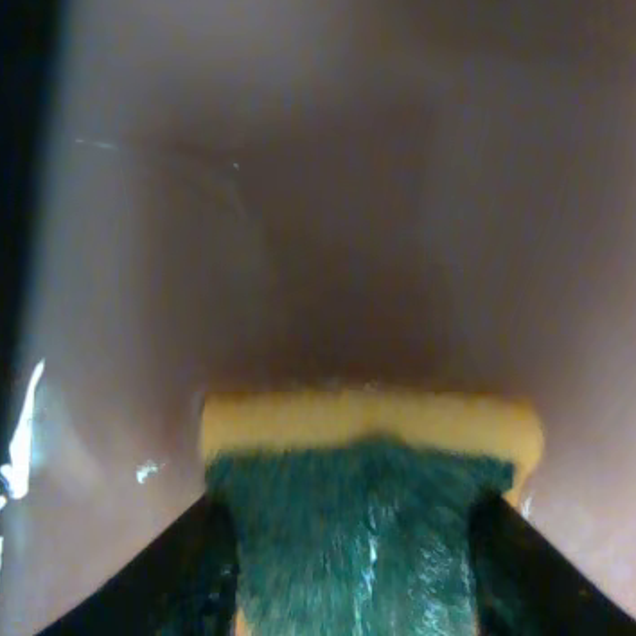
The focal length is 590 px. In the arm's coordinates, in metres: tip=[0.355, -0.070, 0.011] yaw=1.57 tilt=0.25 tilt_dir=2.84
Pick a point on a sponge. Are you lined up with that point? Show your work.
Sponge: at (367, 423)
Going straight down, the gripper lands at: (345, 519)
Error right in the picture ≈ 0.003 m
Error up in the picture ≈ 0.019 m
Picture right, in the arm's axes = (cos(yaw), sin(yaw)) = (cos(1.57), sin(1.57)) = (0.001, 1.000)
Picture up, in the arm's axes = (-sin(yaw), cos(yaw)) = (-1.000, 0.001)
Move = error right × picture right + error up × picture up = 0.003 × (0.001, 1.000) + 0.019 × (-1.000, 0.001) = (-0.019, 0.003) m
New position = tip + move = (0.355, -0.070) + (-0.019, 0.003) = (0.336, -0.067) m
Length of the move = √((-0.019)² + 0.003²) = 0.019 m
Lined up (within 0.02 m)? 0.019 < 0.02, so yes
